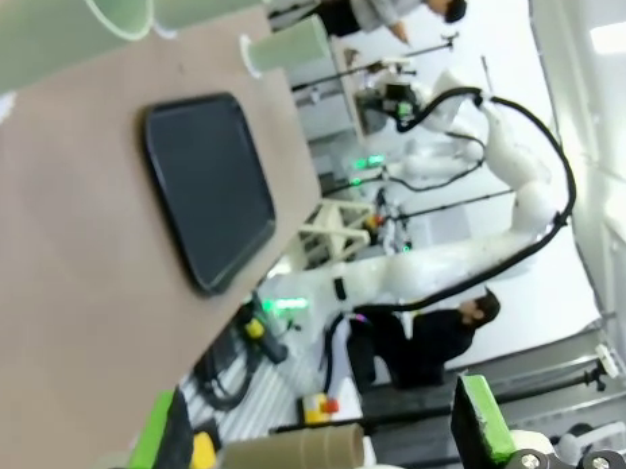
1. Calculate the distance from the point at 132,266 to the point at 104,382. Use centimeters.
13.4 centimeters
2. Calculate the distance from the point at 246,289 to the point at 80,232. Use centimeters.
35.3 centimeters
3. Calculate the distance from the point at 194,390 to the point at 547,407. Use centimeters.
394.9 centimeters
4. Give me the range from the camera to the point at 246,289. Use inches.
29.6 inches
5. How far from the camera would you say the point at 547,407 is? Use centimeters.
379.6 centimeters
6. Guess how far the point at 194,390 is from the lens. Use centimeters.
80.8 centimeters
